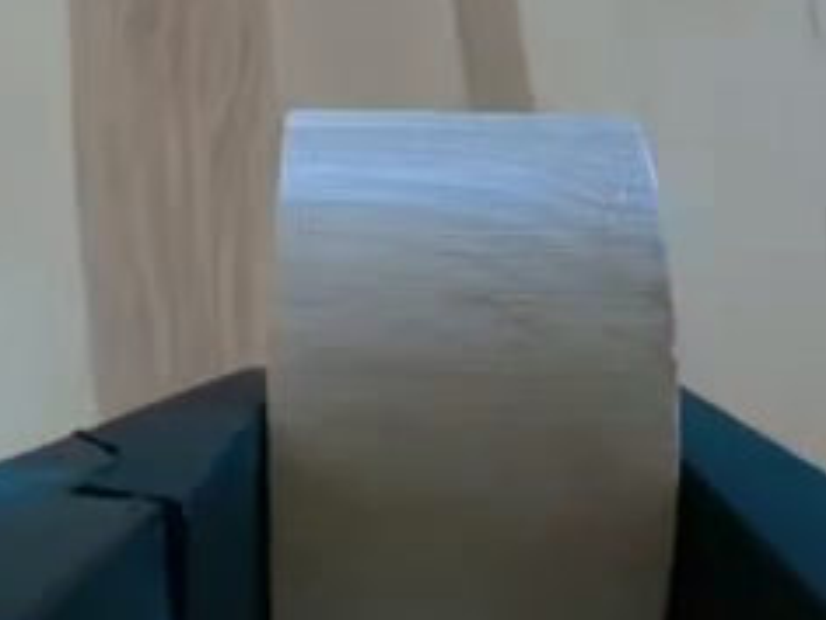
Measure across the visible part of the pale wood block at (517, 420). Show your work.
Actual size ≈ 3.1 cm
Edge pixels: (267, 420), (677, 420)
Size in pixels = 677 − 267 = 410 px
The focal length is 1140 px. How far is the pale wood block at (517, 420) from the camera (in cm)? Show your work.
Depth = focal length × actual size / size in pixels = 1140 × 3.1 / 410 = 8.6 cm
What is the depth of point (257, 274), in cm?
25.5
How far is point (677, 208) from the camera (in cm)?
26.7
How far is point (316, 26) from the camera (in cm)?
26.9
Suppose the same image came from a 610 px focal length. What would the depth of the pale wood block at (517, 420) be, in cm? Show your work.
Depth = focal length × actual size / size in pixels = 610 × 3.1 / 410 = 4.6 cm
